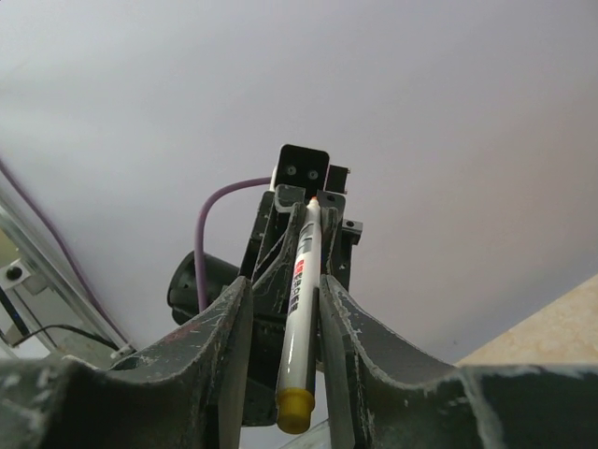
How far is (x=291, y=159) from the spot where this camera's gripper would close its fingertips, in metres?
0.20

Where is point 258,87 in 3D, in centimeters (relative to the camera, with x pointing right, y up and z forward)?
(-6.7, 22.4, 66.4)

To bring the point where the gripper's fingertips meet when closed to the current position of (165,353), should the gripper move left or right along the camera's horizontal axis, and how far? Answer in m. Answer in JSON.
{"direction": "left", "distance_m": 0.021}

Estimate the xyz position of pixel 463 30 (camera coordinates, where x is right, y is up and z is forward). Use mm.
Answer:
(262, 308, 640)

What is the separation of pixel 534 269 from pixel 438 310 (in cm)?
18.5

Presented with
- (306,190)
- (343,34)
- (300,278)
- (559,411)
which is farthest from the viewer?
(343,34)

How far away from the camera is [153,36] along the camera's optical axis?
0.65m

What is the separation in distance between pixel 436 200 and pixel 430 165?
63 mm

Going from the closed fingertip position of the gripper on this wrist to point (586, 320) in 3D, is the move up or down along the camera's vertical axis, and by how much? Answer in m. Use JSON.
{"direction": "down", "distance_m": 0.124}

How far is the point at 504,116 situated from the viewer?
667 millimetres

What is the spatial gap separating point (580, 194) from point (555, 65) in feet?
0.73

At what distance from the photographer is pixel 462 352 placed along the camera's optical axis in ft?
2.49

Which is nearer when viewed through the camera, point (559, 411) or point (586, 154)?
point (559, 411)

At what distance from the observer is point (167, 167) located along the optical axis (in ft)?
2.28

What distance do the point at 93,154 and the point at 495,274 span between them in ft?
2.43

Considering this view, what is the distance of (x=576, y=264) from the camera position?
720 millimetres

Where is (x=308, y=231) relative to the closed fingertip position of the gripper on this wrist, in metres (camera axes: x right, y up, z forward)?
(0.009, 0.018, 0.037)

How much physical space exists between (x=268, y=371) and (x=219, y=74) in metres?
0.50

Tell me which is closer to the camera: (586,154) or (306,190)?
(306,190)

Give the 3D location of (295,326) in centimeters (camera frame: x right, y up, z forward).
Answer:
(-0.1, -3.3, 13.0)

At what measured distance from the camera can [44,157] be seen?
0.69m

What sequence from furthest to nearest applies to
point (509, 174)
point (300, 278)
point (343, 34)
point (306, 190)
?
point (509, 174) → point (343, 34) → point (306, 190) → point (300, 278)

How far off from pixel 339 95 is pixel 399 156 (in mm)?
142

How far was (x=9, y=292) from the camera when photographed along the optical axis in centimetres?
66.7

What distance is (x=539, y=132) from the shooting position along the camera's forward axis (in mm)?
672

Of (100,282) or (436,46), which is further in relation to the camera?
(100,282)

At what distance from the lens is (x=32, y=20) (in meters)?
0.65
